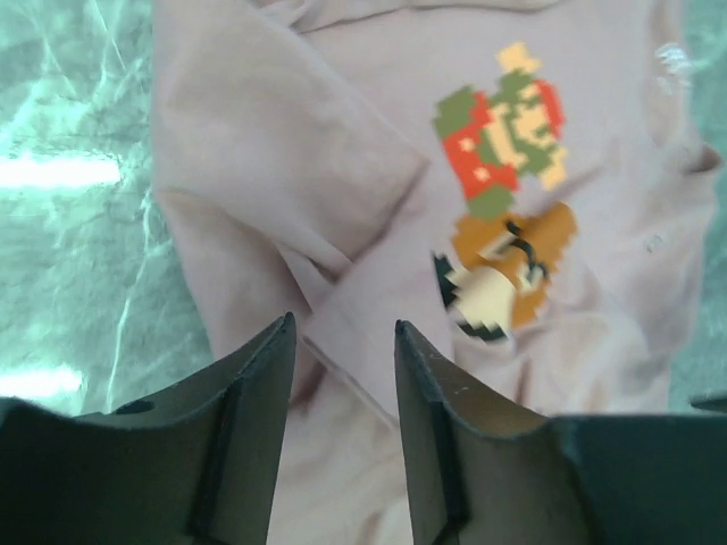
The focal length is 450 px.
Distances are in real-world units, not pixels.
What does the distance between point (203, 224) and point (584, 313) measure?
243 millimetres

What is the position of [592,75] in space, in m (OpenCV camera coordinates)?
(0.159, -0.138, 0.303)

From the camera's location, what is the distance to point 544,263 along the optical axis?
0.935 feet

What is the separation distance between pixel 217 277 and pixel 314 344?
2.30 inches

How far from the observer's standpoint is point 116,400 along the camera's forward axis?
20.6cm

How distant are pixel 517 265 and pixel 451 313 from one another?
0.051 m

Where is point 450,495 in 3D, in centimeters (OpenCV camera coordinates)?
(1.2, 3.0, 6.1)

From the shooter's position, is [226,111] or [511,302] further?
[511,302]

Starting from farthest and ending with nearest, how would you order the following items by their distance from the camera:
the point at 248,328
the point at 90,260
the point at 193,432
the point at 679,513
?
the point at 248,328, the point at 90,260, the point at 193,432, the point at 679,513

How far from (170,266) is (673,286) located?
368 mm

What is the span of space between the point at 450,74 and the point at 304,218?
122 millimetres

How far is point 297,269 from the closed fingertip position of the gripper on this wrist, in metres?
0.083

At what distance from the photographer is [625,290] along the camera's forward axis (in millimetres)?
345

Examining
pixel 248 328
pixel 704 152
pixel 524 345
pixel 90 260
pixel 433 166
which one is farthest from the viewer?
pixel 704 152

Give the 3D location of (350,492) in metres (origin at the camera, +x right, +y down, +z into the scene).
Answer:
(-0.007, 0.133, 0.270)

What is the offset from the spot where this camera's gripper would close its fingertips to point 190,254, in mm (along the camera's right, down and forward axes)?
(-75, -27, 59)

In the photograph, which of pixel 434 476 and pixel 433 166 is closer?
pixel 434 476

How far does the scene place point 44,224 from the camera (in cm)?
18.4

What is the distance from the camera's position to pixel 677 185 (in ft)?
1.122

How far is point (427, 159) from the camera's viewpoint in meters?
0.257

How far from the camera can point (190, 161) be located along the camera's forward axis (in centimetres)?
20.3

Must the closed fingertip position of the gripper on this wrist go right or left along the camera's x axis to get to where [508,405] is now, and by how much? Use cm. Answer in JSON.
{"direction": "right", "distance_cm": 3.2}

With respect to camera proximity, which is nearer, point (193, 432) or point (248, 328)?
point (193, 432)

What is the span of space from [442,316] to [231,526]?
0.194m

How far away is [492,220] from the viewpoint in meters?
0.284

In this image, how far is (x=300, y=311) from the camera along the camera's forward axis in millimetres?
235

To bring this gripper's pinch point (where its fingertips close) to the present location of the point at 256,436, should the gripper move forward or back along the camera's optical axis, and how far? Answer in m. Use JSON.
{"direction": "back", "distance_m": 0.053}
